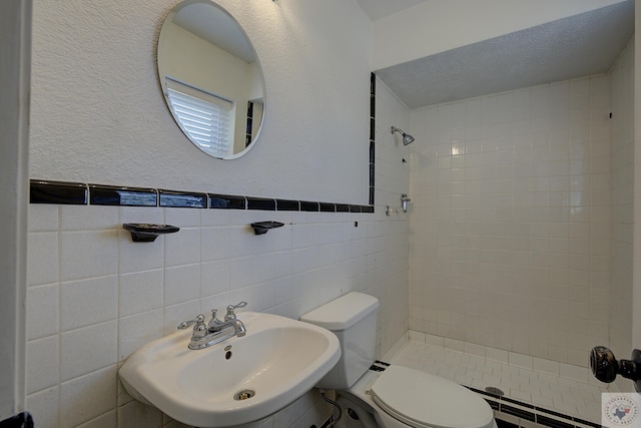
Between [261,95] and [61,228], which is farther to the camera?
[261,95]

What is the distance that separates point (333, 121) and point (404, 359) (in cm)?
191

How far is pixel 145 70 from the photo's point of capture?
0.83 m

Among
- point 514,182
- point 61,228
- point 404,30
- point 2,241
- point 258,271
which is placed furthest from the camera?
point 514,182

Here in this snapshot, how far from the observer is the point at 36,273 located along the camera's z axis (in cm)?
63

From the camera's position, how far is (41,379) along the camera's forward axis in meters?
0.64

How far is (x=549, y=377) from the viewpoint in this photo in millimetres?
2098

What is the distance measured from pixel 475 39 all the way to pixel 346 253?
144cm

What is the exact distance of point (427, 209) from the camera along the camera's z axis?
8.77ft

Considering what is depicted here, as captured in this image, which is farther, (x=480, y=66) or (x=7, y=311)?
(x=480, y=66)

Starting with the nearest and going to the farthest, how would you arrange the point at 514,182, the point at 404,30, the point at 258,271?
the point at 258,271, the point at 404,30, the point at 514,182

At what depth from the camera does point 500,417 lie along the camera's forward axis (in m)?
1.56

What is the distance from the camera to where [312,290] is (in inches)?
57.3

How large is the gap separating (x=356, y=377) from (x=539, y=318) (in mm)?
1679

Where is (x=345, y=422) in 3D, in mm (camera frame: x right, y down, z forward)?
(130, 1107, 1555)

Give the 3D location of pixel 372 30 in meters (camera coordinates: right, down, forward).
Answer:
(0.36, -1.28, 2.05)

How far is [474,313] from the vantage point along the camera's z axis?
2.46 metres

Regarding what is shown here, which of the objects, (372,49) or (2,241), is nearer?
(2,241)

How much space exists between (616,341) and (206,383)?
95.4 inches

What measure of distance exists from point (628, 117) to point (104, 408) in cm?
267

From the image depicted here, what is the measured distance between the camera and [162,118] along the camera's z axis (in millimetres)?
870

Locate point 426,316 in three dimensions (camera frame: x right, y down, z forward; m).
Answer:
(0.96, 0.93, 2.65)

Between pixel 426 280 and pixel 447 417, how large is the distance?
1.57m
